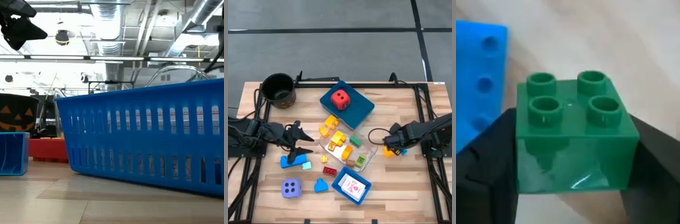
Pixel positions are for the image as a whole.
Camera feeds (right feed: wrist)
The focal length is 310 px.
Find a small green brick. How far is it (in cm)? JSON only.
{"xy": [573, 133], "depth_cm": 7.9}
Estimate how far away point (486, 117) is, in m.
0.125
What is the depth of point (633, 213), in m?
0.084
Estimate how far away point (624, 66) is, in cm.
16.1
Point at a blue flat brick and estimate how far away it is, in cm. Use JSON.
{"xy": [458, 91], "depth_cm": 12.1}
